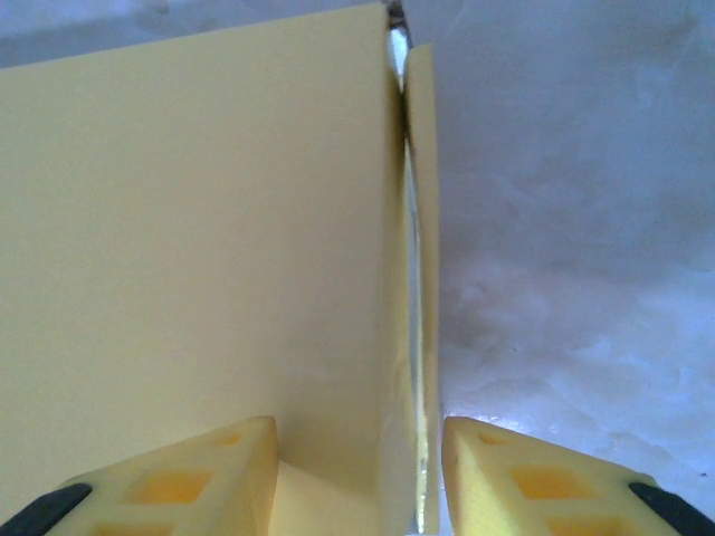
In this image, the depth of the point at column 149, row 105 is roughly 0.12 metres.
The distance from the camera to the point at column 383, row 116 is 0.11 metres.
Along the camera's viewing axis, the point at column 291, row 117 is 0.11 metres out.
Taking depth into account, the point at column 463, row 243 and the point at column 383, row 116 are 0.05 metres apart.
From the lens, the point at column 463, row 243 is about 0.14 metres away.
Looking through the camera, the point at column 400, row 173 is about 0.12 metres away.
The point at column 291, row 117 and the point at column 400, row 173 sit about 0.03 metres from each other.
